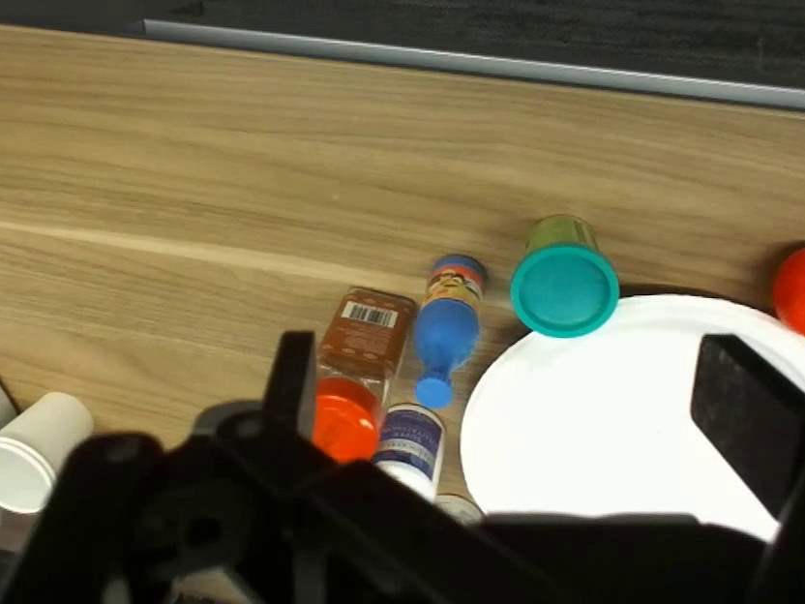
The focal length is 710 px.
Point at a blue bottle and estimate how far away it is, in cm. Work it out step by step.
Pixel: (445, 329)
Edges: (414, 328), (478, 335)
Span in pixels = √((478 - 414)² + (335 - 328)²) = 64 px
Real span ≈ 3.2 cm
Distance from the camera = focal length · real span / span in pixels = 710 · 3.2 / 64 = 35.5 cm
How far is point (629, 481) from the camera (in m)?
0.448
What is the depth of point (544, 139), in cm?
36.8
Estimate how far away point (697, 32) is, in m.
1.335
